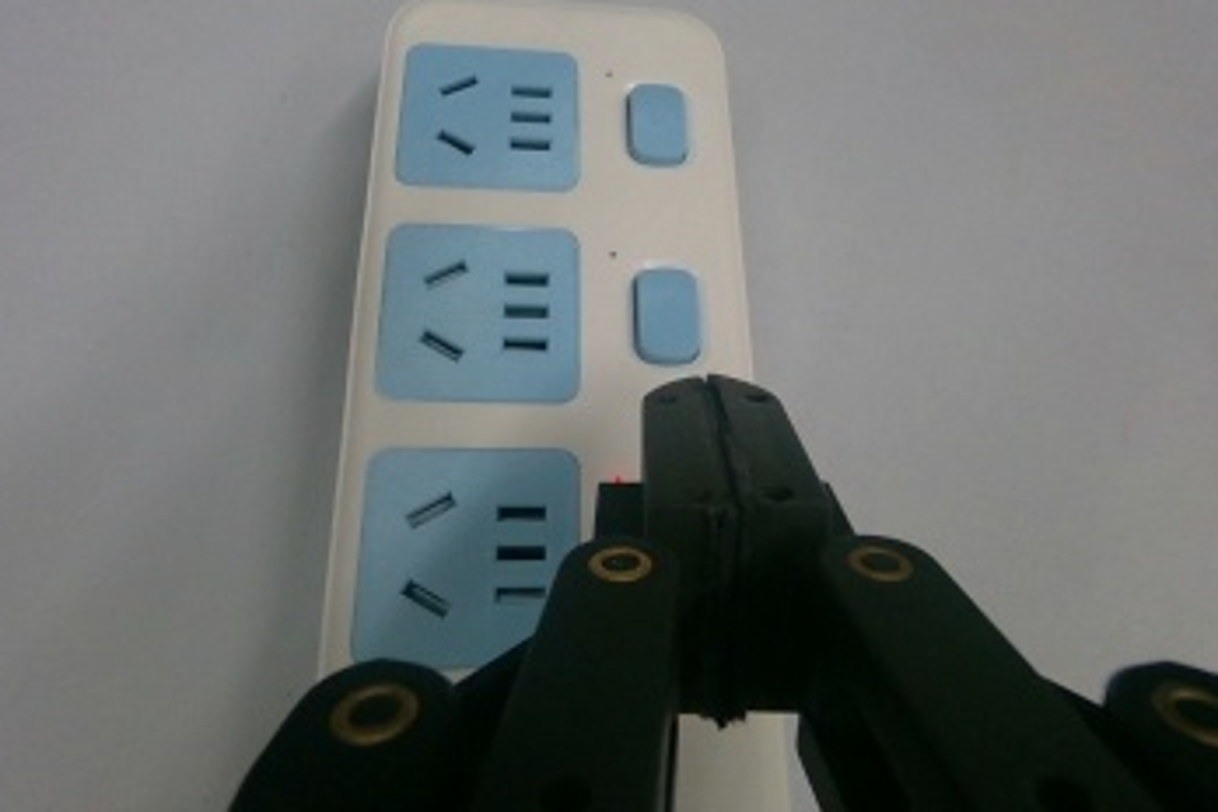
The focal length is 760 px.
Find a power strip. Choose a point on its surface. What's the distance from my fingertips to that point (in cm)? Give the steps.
Where the fingertips would meet: at (698, 442), depth: about 11.4 cm
Power strip: at (554, 285), depth: about 13.8 cm
Ahead = object depth - fingertip depth = 13.8 - 11.4 = 2.4 cm
Right of the fingertips: about -2.4 cm
Down from the fingertips: about -2.7 cm
Straight-line distance = sqrt(ahead^2 + right^2 + down^2) = sqrt(2.4^2 + (-2.4)^2 + (-2.7)^2) = 4.3 cm
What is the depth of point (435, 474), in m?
0.124
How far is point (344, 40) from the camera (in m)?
0.185
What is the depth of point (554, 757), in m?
0.051
